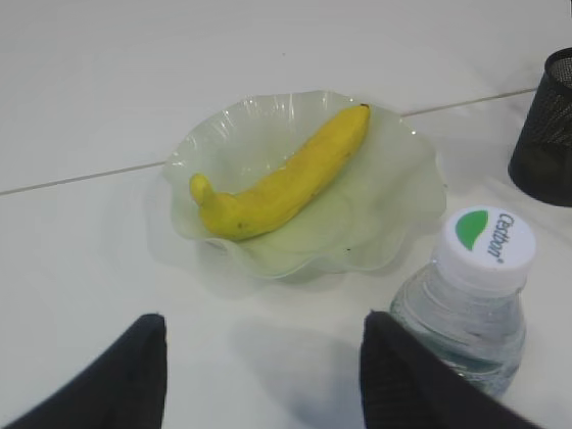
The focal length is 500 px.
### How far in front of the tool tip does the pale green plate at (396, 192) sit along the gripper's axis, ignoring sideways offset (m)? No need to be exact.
0.30 m

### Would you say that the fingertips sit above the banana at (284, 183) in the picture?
no

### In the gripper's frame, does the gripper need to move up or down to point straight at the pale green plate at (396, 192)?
down

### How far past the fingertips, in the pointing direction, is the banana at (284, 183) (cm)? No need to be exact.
30 cm

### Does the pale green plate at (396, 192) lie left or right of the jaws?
right

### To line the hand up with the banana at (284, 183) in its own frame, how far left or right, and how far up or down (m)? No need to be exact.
right: 0.02 m, down: 0.05 m

